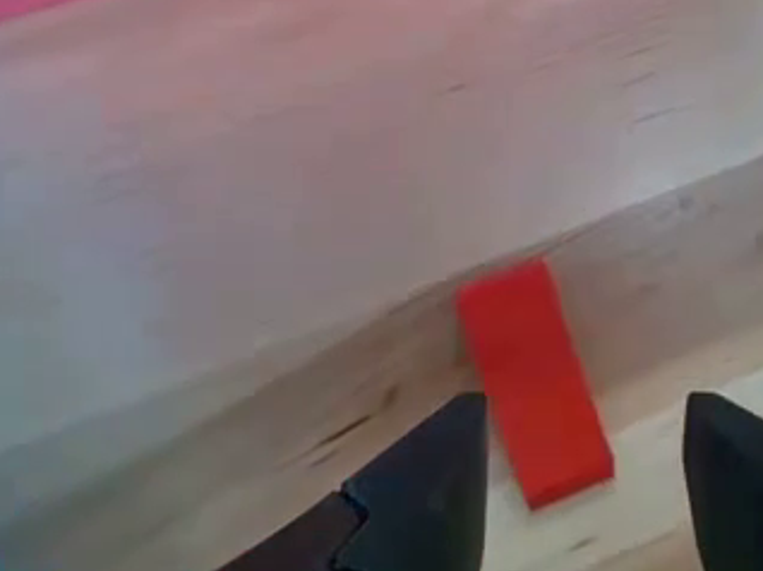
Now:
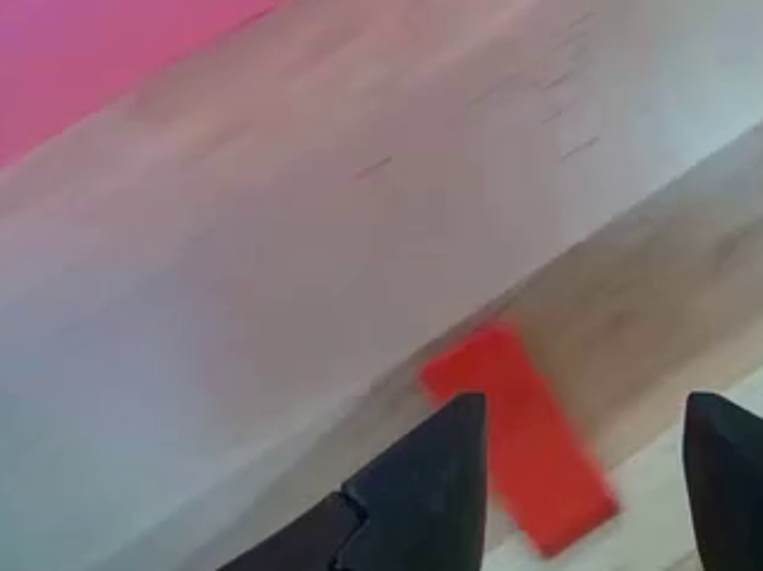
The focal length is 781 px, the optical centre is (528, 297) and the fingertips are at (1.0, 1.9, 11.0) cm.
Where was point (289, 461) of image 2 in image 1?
[299, 361]
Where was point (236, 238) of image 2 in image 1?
[301, 126]
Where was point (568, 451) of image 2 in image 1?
[578, 405]
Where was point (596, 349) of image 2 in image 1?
[623, 311]
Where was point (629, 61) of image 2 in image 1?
[711, 49]
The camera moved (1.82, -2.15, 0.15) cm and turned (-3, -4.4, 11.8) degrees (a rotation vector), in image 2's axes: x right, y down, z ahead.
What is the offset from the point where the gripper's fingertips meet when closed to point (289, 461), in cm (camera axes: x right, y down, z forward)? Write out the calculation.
In image 1: (299, 361)
Lens distortion: small
Without the rotation = (299, 361) rotated by (3, 4.4, -11.8) degrees = (376, 358)
Disparity in y = 358 - 461 = -103 px
Pixels from centre = 358 - 297 = 61 px
Depth = (focal length · move down - pixels from centre · move ahead) / disparity = (781 · (-2.15) - 61 · 0.15) / (-103) = (-1679.15 - 9.15) / (-103) = -1688.3 / (-103) = 16.4 cm
Right of the camera = (x - centre x) · depth / focal length = (289 - 528) · 16.4 / 781 = -5.0 cm
Down from the camera = (y - centre y) · depth / focal length = (461 - 297) · 16.4 / 781 = 3.4 cm
Offset = (right, down, depth) - fingertips = (-5.0, 3.4, 16.4) - (1.0, 1.9, 11.0) = (-6.0, 1.5, 5.4) cm
Would the fingertips close on that exact spot? no
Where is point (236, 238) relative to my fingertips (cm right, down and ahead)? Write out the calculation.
In image 1: (301, 126)
Lens distortion: small
Without the rotation = (301, 126) rotated by (3, 4.4, -11.8) degrees = (328, 131)
Disparity in y = 131 - 238 = -107 px
Pixels from centre = 131 - 297 = -166 px
Depth = (focal length · move down - pixels from centre · move ahead) / disparity = (781 · (-2.15) - (-166) · 0.15) / (-107) = (-1679.15 - (-24.9)) / (-107) = -1654.25 / (-107) = 15.5 cm
Right of the camera = (x - centre x) · depth / focal length = (236 - 528) · 15.5 / 781 = -5.8 cm
Down from the camera = (y - centre y) · depth / focal length = (238 - 297) · 15.5 / 781 = -1.2 cm
Offset = (right, down, depth) - fingertips = (-5.8, -1.2, 15.5) - (1.0, 1.9, 11.0) = (-6.8, -3.1, 4.5) cm
Would the fingertips close on that exact spot? no
